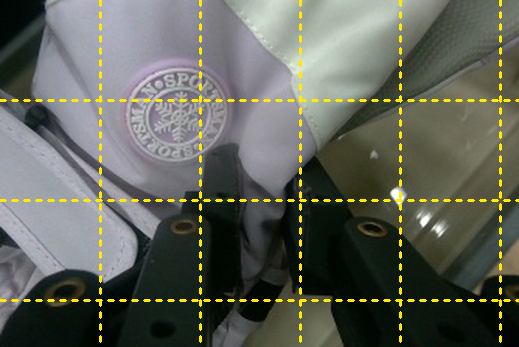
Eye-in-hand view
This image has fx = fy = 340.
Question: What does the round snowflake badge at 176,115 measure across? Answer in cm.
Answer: Approximately 2.6 cm.

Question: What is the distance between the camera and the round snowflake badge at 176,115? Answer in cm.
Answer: Approximately 8.6 cm.

